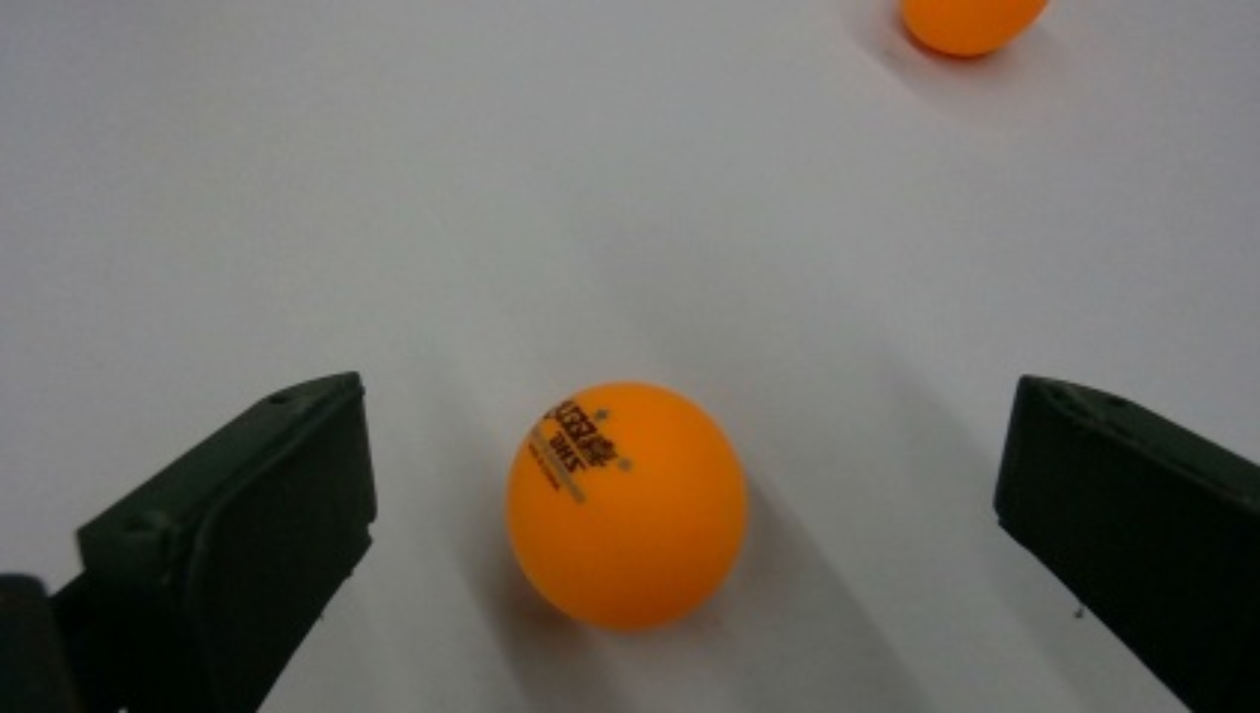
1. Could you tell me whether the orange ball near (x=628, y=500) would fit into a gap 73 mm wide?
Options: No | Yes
Yes
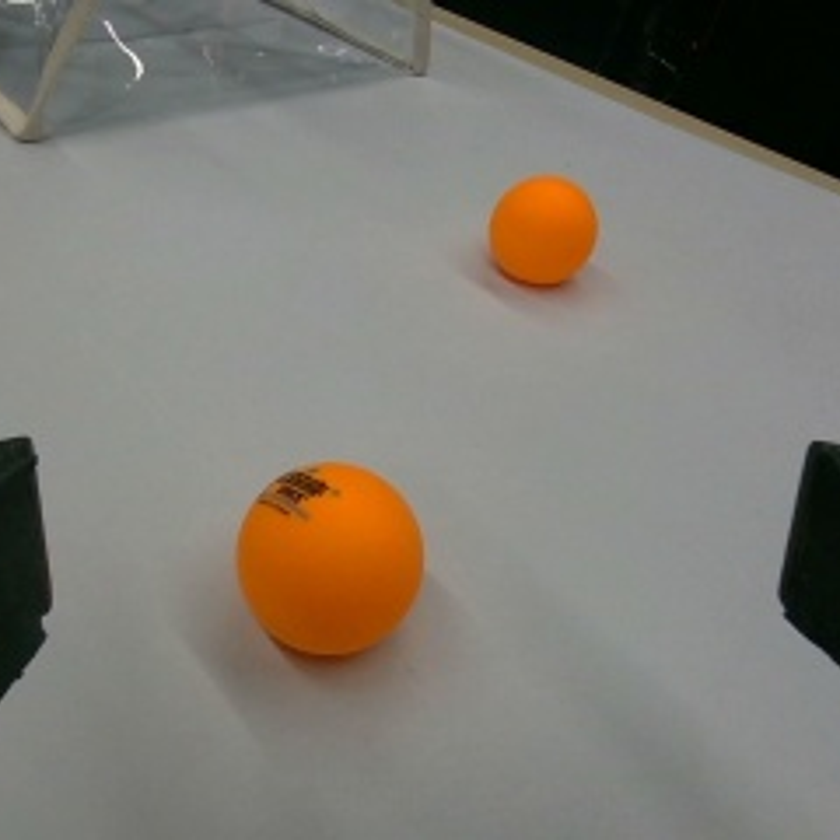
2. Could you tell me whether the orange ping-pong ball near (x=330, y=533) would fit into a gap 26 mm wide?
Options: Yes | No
No
